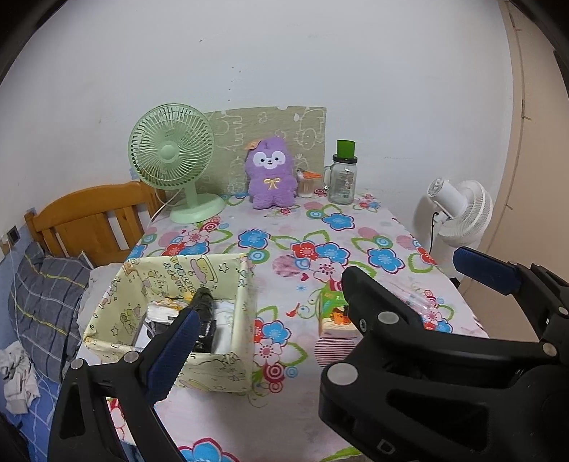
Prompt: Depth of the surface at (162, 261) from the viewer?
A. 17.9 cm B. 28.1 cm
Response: B. 28.1 cm

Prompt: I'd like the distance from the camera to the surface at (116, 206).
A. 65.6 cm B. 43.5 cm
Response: A. 65.6 cm

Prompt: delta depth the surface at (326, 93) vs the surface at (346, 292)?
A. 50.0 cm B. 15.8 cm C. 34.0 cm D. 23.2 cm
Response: A. 50.0 cm

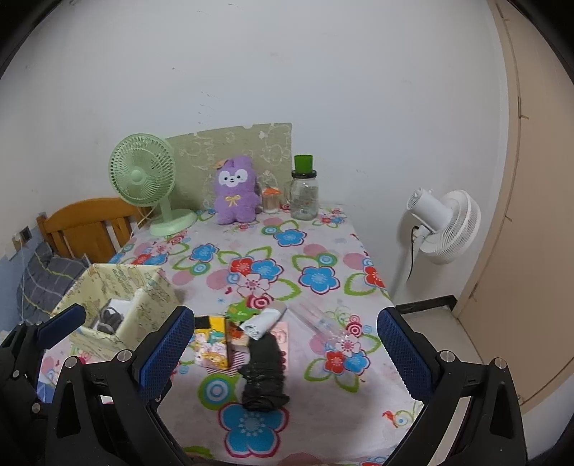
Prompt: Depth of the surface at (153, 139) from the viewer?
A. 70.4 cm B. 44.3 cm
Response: B. 44.3 cm

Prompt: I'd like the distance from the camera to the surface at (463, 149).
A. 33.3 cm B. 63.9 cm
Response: B. 63.9 cm

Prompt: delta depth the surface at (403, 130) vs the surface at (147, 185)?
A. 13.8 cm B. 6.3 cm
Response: A. 13.8 cm

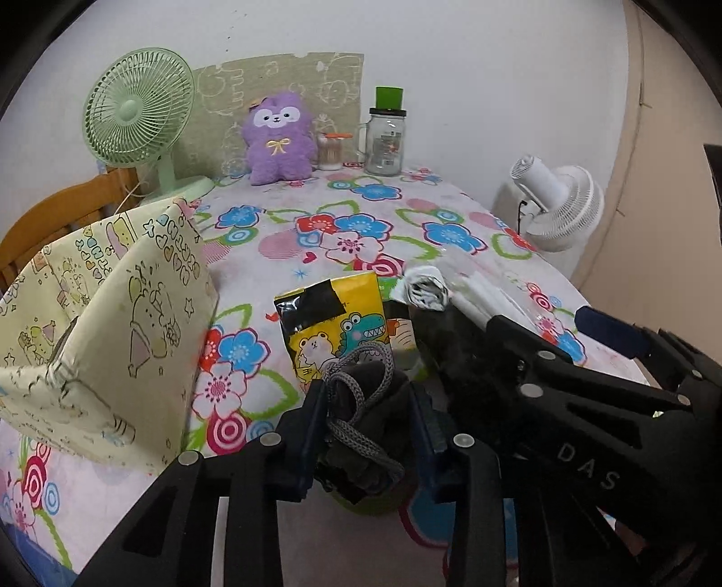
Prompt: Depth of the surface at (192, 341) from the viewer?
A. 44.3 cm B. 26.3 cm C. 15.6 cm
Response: C. 15.6 cm

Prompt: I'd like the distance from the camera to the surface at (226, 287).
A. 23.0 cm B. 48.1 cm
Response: A. 23.0 cm

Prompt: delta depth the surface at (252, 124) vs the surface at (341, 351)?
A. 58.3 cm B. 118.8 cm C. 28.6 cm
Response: C. 28.6 cm

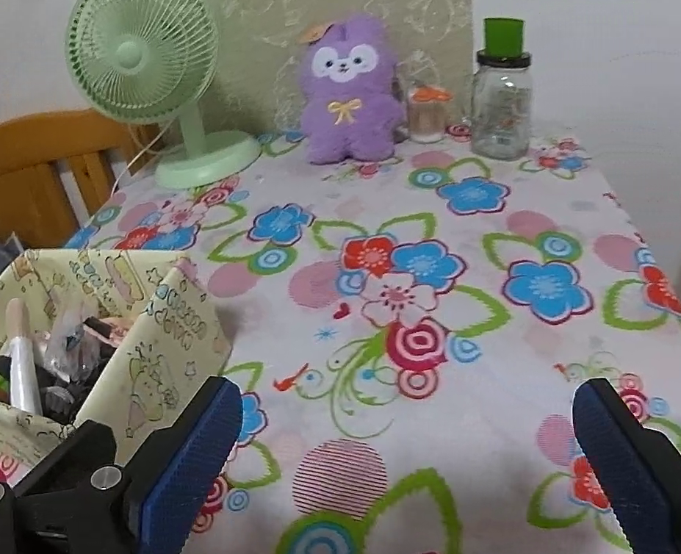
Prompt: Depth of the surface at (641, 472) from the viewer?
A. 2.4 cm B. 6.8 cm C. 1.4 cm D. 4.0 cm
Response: B. 6.8 cm

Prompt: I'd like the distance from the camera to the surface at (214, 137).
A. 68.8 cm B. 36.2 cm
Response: A. 68.8 cm

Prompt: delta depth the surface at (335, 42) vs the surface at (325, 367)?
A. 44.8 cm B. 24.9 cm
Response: B. 24.9 cm

